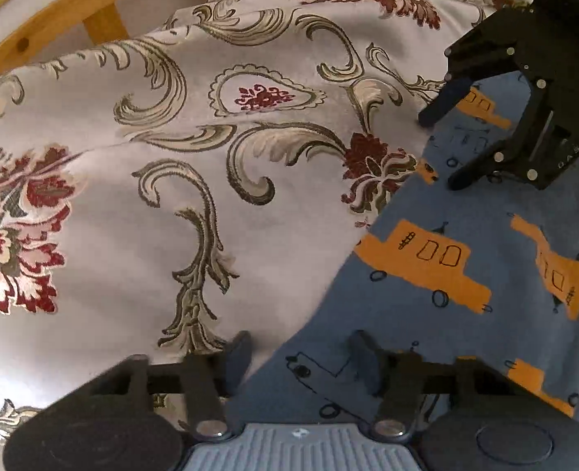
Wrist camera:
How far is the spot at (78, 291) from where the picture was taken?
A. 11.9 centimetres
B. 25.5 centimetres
A.

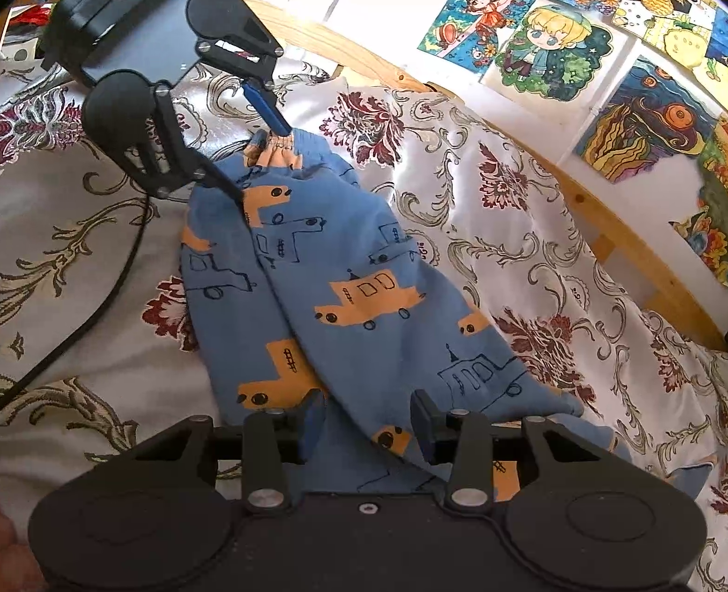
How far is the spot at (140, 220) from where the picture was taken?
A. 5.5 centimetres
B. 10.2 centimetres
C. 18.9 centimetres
C.

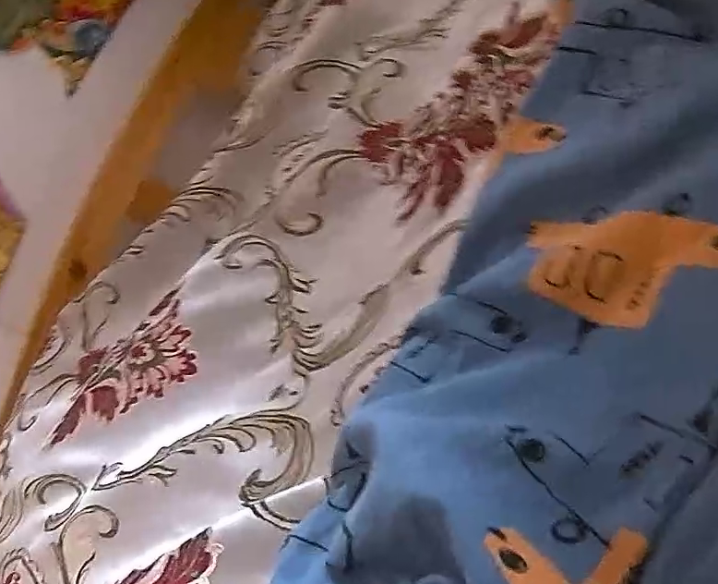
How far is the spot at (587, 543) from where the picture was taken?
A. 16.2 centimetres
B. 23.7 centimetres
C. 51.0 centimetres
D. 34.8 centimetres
A.

